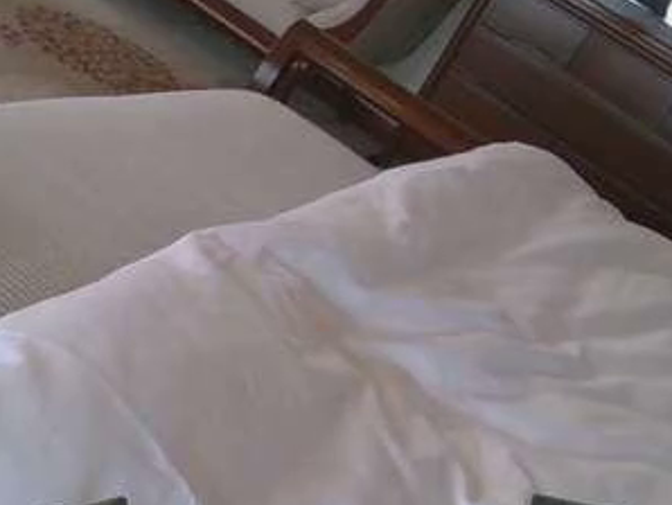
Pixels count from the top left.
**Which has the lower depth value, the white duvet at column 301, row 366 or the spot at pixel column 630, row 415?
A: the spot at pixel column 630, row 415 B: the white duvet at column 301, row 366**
B: the white duvet at column 301, row 366

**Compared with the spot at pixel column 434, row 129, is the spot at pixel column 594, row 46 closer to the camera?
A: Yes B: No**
B: No

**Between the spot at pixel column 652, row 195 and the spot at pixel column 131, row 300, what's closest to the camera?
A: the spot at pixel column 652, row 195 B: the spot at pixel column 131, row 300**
B: the spot at pixel column 131, row 300

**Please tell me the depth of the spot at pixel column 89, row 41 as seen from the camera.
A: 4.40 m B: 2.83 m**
B: 2.83 m

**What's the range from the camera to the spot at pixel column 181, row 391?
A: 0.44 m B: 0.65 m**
A: 0.44 m

